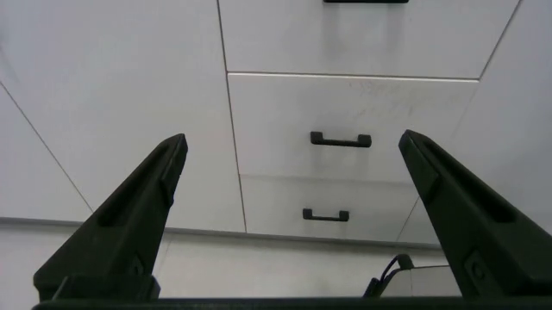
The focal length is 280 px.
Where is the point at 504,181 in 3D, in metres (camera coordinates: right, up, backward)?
(0.434, -0.036, -0.520)

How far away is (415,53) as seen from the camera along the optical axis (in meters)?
0.379

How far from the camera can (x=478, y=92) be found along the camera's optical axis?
41.0 centimetres

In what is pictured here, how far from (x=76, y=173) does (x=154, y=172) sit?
0.593 metres

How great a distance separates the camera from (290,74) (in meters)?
0.411

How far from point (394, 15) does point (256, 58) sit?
0.186 m

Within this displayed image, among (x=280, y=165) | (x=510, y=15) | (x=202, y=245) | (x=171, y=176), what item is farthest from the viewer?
(x=202, y=245)

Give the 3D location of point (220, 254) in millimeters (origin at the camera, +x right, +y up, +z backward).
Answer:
(-134, -237, -721)

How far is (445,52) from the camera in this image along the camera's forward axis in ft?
1.234

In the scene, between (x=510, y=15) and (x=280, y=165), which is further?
(x=280, y=165)

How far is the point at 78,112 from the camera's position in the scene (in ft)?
1.545

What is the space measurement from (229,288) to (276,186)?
296mm

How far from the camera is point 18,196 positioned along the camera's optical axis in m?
0.636

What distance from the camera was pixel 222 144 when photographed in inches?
19.68

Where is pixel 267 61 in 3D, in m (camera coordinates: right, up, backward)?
(-0.007, 0.142, -0.397)

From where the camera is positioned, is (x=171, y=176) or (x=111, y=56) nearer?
(x=171, y=176)

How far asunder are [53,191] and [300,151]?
551 mm

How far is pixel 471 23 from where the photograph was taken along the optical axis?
35.0 centimetres

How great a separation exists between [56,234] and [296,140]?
727 millimetres

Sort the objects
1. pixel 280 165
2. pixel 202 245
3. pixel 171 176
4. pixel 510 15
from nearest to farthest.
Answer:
pixel 171 176
pixel 510 15
pixel 280 165
pixel 202 245

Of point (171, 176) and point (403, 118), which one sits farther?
point (403, 118)

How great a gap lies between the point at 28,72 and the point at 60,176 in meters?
0.239

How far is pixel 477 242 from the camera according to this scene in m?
0.081
